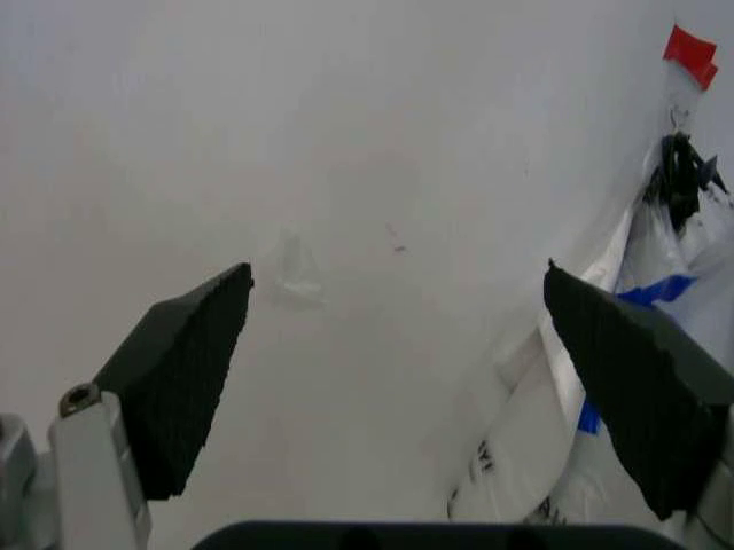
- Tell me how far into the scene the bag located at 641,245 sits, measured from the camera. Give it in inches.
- The bag located at 641,245 sits about 14.9 in away.
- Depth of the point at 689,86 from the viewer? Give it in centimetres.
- Estimated at 39.6 cm.
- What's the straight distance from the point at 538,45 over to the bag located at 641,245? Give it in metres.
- Best guess: 0.188 m.
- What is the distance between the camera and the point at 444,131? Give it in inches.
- Roughly 15.7 in from the viewpoint.
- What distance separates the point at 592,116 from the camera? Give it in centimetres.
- The point at 592,116 sits about 40.0 cm away.
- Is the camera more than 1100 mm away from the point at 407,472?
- No
